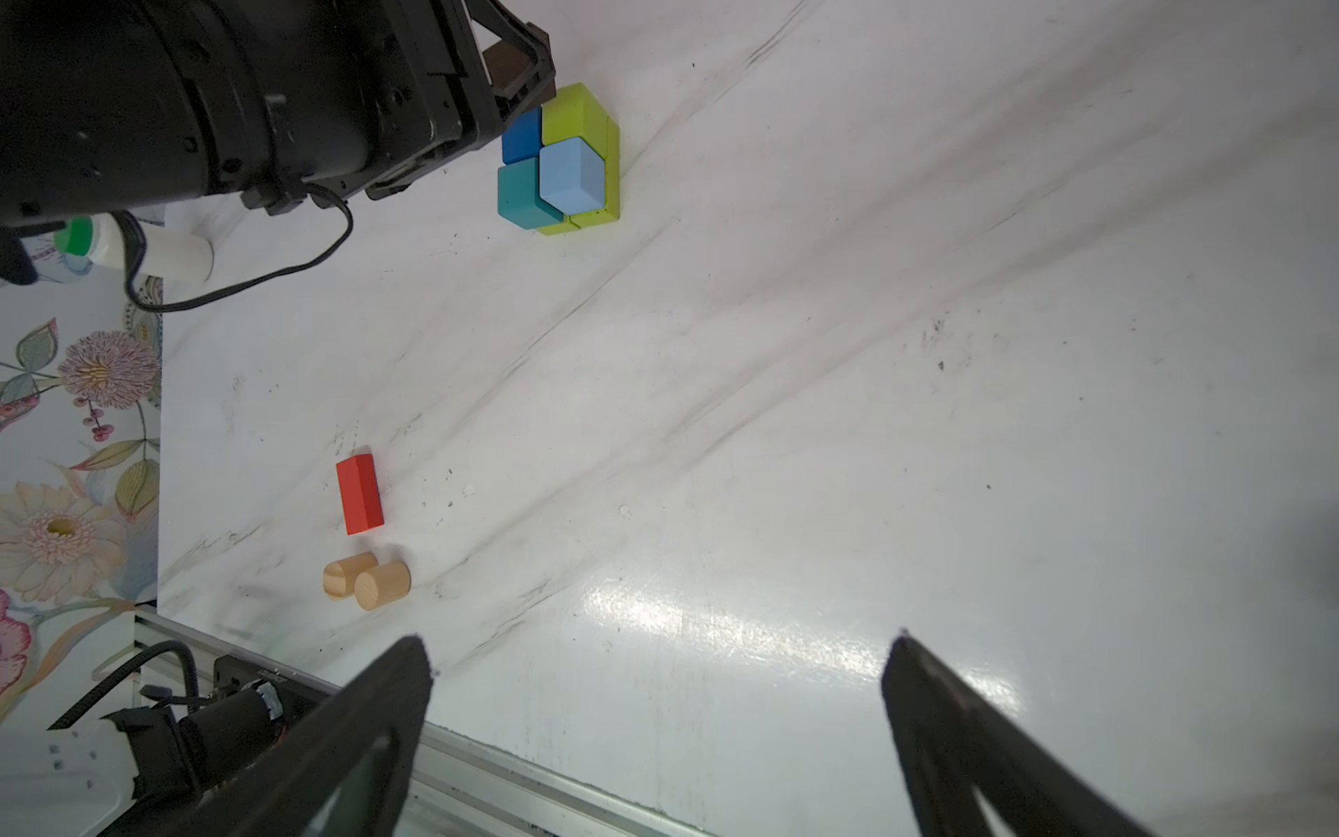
(1) if the fingers only open to 7 cm, is the light-blue cube at (569, 161) too wide for them?
(a) Yes (b) No
Solution: (b) No
(2) where is the blue cube at (523, 144) relative to the light-blue cube at (569, 161) in camera left/right, up/down, forward/back terms?
(a) left 3.2 cm, up 1.7 cm, forward 1.5 cm (b) right 3.2 cm, up 1.7 cm, forward 1.5 cm
Solution: (a) left 3.2 cm, up 1.7 cm, forward 1.5 cm
(3) How should the teal cube at (523, 207) be displaced, using the camera's left/right, up/down and forward/back directions, so that it sits where the light-blue cube at (569, 161) is?
(a) left 3.2 cm, up 2.0 cm, back 1.5 cm (b) right 3.2 cm, up 2.0 cm, back 1.5 cm
Solution: (b) right 3.2 cm, up 2.0 cm, back 1.5 cm
